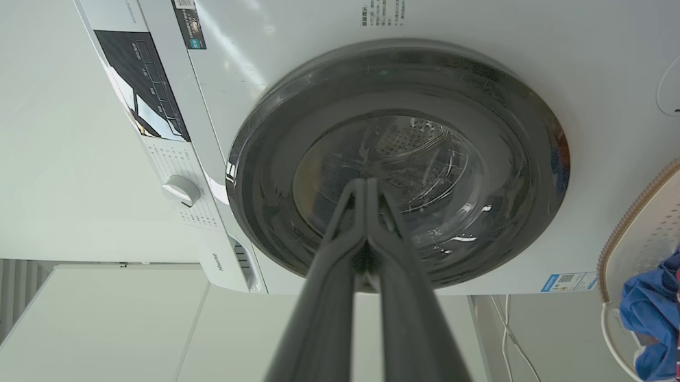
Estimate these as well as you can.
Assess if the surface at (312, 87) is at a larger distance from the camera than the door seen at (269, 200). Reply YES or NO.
NO
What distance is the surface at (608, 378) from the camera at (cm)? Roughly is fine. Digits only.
71
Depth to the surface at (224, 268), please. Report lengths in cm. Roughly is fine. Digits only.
69
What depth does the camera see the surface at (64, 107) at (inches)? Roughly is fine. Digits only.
45
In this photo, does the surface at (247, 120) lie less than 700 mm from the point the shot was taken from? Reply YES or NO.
YES
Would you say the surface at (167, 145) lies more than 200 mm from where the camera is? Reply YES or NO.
YES
